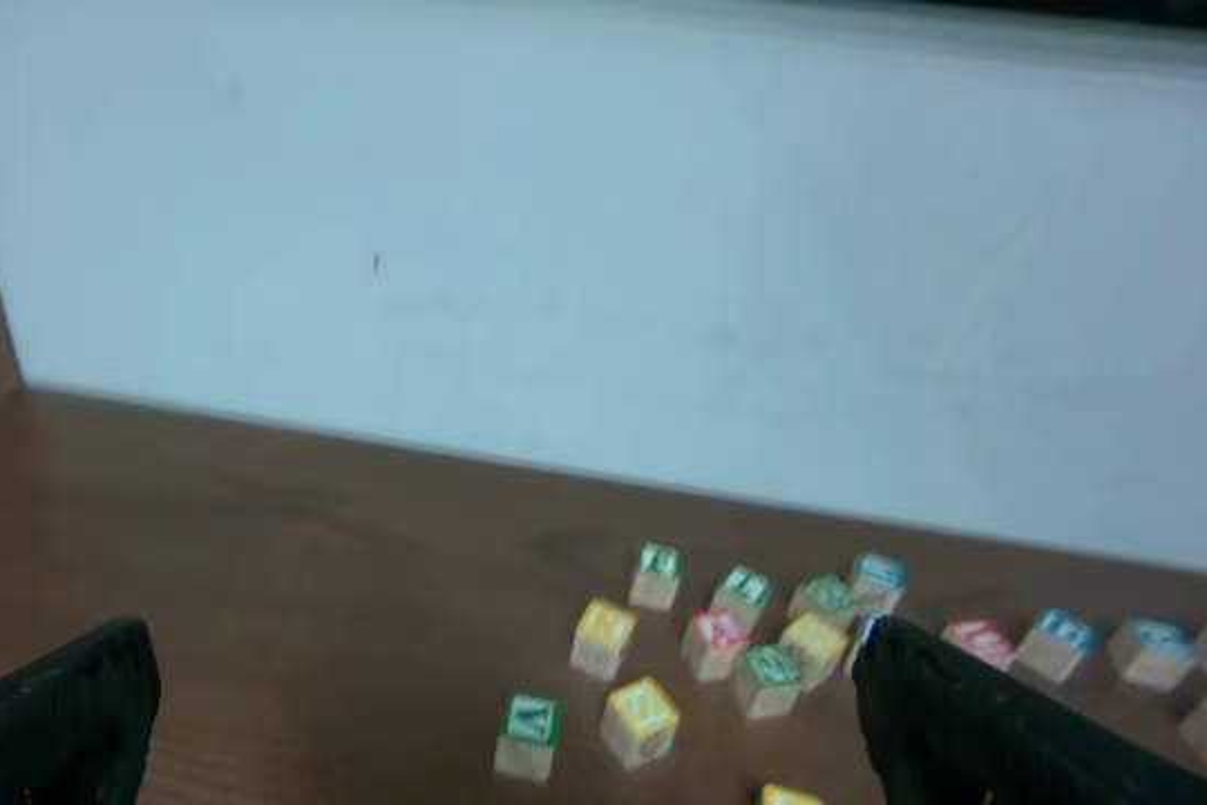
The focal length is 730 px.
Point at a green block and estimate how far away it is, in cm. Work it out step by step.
Location: (533, 712)
Endpoints: (506, 712), (560, 726)
Size in the image = √((560 − 506)² + (726 − 712)²) = 56 px
True size ≈ 3.0 cm
Distance from the camera = focal length × true size ÷ size in the image = 730 × 3.0 ÷ 56 = 39.1 cm
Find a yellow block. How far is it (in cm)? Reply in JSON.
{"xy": [647, 712], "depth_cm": 40.4}
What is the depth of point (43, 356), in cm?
67.8
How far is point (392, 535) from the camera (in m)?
0.556
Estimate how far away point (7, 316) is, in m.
0.660
